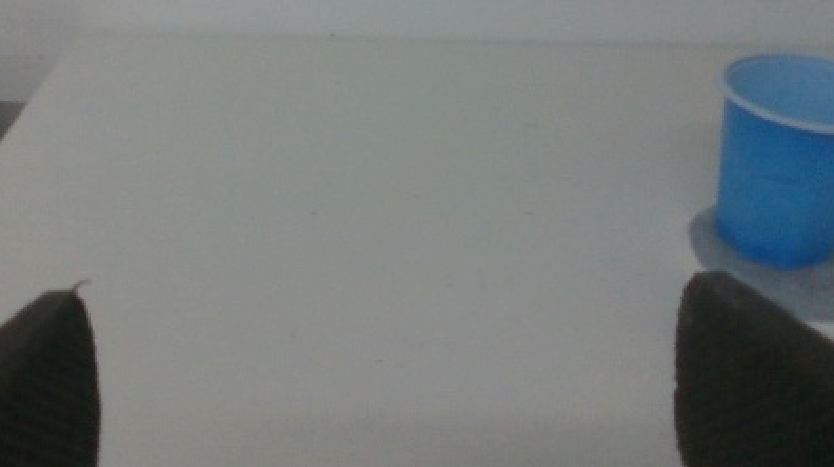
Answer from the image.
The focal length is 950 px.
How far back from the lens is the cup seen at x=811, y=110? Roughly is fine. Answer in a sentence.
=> The photo places the cup seen at x=811, y=110 at a depth of 0.41 m.
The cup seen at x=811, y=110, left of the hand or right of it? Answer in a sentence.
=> Compared with the jaws, the cup seen at x=811, y=110 is off to the right.
